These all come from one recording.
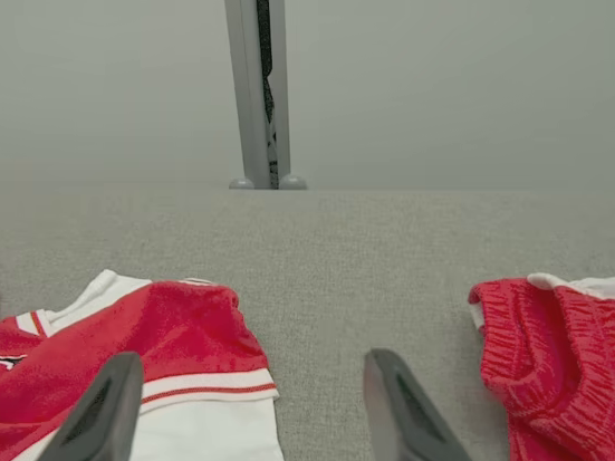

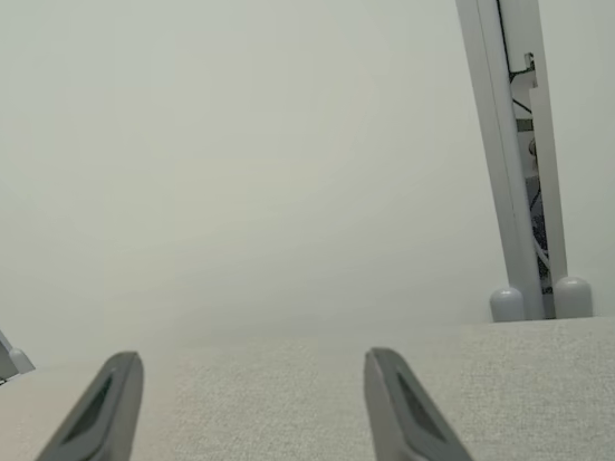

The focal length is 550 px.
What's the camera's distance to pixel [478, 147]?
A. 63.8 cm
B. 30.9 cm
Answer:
A. 63.8 cm
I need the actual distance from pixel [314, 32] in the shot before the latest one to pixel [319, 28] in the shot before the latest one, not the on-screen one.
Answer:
0.8 cm
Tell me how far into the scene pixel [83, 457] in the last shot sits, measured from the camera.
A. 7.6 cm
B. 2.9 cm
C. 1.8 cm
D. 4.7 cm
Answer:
A. 7.6 cm
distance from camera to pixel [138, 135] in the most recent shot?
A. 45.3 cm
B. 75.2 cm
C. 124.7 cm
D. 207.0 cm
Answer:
B. 75.2 cm
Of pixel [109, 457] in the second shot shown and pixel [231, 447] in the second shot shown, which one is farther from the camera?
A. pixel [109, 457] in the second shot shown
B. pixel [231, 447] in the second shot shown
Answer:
B. pixel [231, 447] in the second shot shown
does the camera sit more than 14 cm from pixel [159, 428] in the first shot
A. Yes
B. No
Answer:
A. Yes
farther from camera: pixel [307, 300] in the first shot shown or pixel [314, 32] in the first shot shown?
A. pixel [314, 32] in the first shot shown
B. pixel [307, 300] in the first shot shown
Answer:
A. pixel [314, 32] in the first shot shown
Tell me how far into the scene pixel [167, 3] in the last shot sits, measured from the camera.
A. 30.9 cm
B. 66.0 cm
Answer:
B. 66.0 cm
